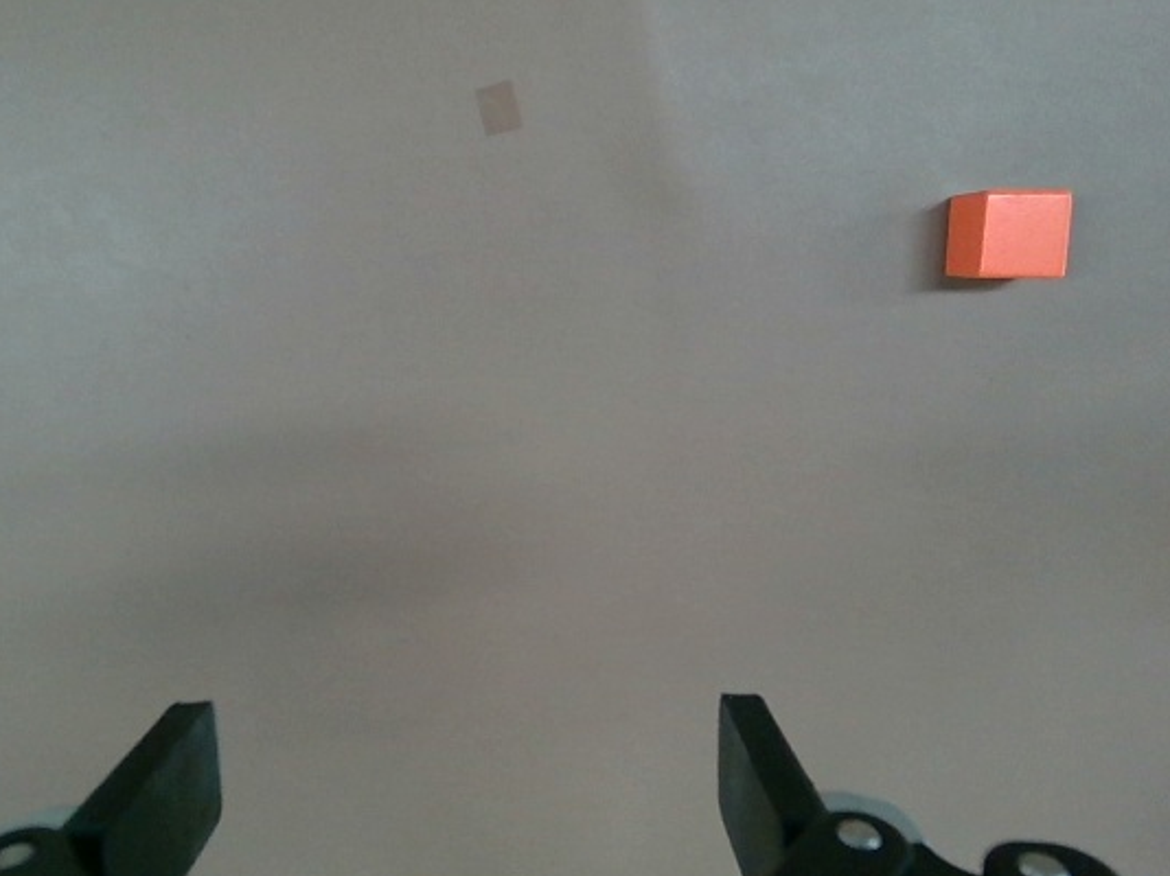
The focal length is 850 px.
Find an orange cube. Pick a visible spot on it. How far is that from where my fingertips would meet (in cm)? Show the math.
Where the fingertips would meet: pixel (472, 713), depth ≈ 16.4 cm
Orange cube: pixel (1004, 231), depth ≈ 47.9 cm
Forward = object depth − fingertip depth = 47.9 − 16.4 = 31.5 cm
Right of the fingertips ≈ 28.2 cm
Down from the fingertips ≈ -15.4 cm
Distance = √(forward² + right² + down²) = √(31.5² + 28.2² + (-15.4)²) = 45.0 cm
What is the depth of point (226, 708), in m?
0.606
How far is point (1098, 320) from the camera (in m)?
0.530
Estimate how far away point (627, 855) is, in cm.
60.9
